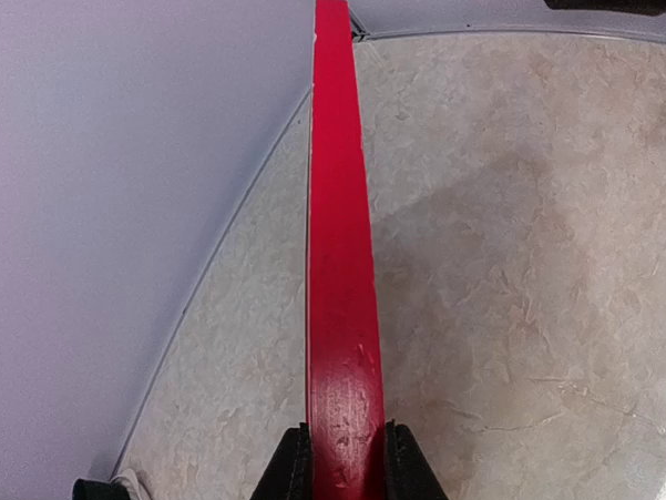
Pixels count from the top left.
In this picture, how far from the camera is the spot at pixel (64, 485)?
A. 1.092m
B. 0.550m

B. 0.550m

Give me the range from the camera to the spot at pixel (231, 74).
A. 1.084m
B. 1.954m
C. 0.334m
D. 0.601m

D. 0.601m

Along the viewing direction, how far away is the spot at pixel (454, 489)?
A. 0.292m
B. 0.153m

A. 0.292m

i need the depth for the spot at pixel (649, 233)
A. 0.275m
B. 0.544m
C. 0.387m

A. 0.275m

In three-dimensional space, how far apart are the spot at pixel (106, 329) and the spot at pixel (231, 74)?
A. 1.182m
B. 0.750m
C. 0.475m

C. 0.475m

